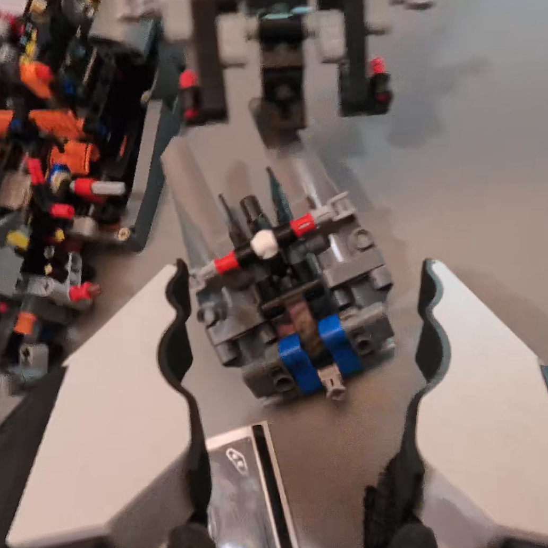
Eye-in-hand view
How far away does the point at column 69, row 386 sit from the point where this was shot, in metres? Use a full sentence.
From the viewpoint of this photo, the point at column 69, row 386 is 0.086 metres away.

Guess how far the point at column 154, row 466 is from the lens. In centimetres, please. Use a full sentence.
The z-distance from the camera to the point at column 154, row 466 is 6.8 centimetres.

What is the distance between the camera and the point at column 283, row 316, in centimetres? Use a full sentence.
The point at column 283, row 316 sits 15.5 centimetres from the camera.

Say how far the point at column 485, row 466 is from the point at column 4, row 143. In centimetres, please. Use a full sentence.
The 3D distance between the point at column 485, row 466 and the point at column 4, row 143 comes to 23.3 centimetres.

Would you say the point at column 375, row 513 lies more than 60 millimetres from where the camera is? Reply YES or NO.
YES

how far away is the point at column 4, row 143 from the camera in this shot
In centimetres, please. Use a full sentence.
The depth of the point at column 4, row 143 is 21.3 centimetres.

